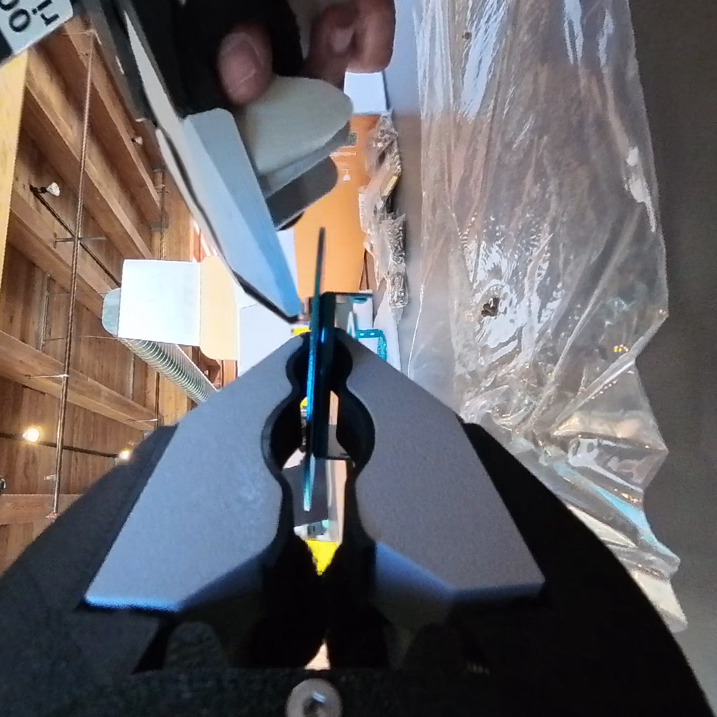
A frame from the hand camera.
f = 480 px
From where this photo was taken, how far away is the spot at pixel x=271, y=425? Use centimeters.
Answer: It's 9.3 cm away.
is the spot at pixel x=554, y=500 nearer to camera compared to the spot at pixel x=12, y=121
Answer: yes
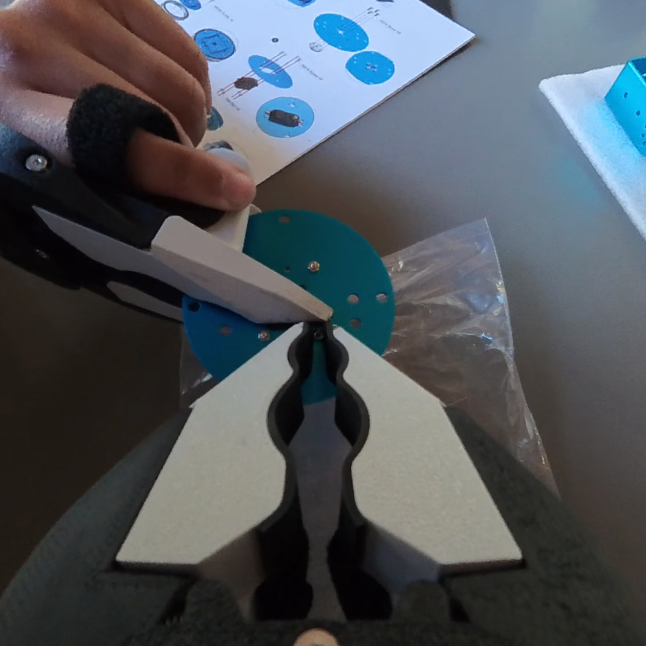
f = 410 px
From where this photo was taken, how far away is the spot at pixel x=130, y=10? Use centimeters.
Answer: It's 16.7 cm away.
is the spot at pixel x=332, y=546 nearer to camera compared to the spot at pixel x=257, y=181
Answer: yes
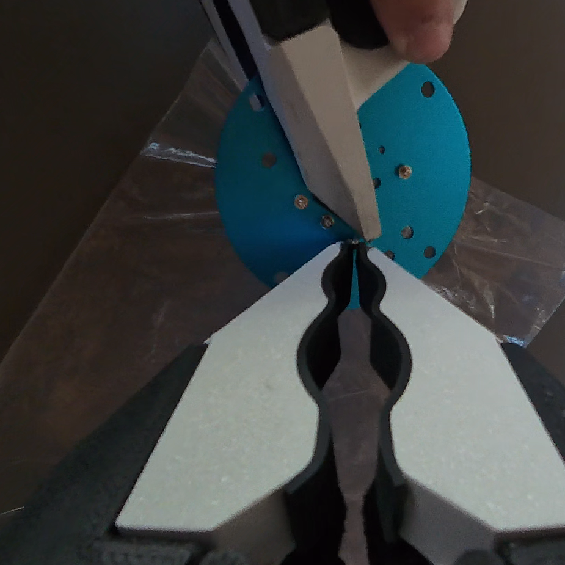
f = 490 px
From where this photo was taken, how far away is the spot at pixel x=79, y=38? Use centimeters.
Answer: It's 19.9 cm away.
is the spot at pixel x=224, y=477 nearer to camera compared to the spot at pixel x=313, y=71
Answer: yes
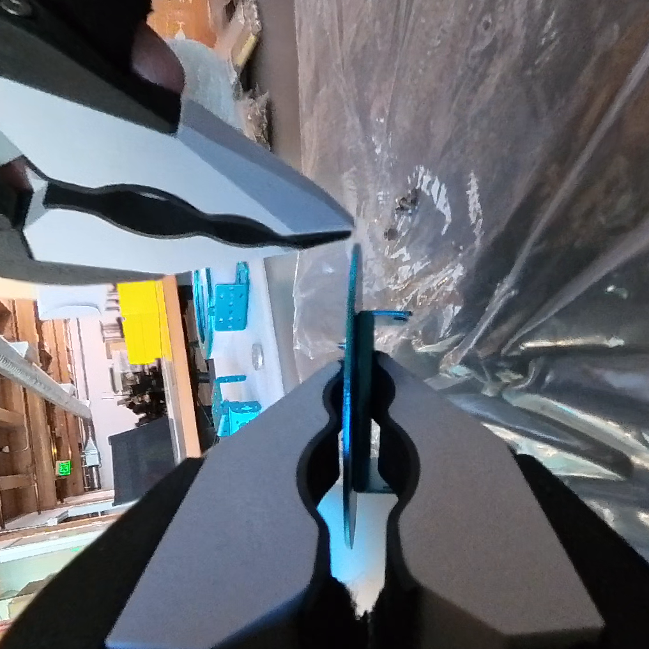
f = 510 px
From where this photo was taken, how far away is the spot at pixel x=182, y=174? Use centimeters.
Answer: It's 15.6 cm away.
is the spot at pixel x=29, y=287 nearer to camera compared to the spot at pixel x=290, y=475
Answer: no
